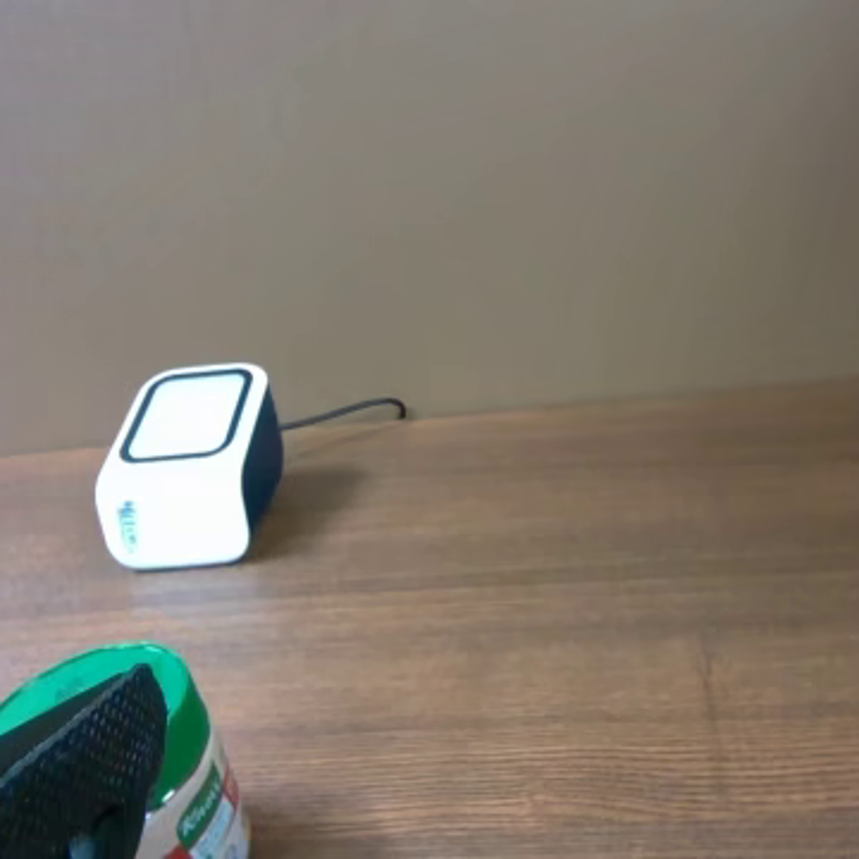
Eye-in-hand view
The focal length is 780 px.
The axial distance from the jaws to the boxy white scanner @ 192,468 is 0.332 metres.
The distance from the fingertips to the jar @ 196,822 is 0.212 metres.
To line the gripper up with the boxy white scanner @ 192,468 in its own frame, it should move 0.206 metres to the left and 0.141 metres down.
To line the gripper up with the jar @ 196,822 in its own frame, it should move 0.111 metres to the left and 0.149 metres down.
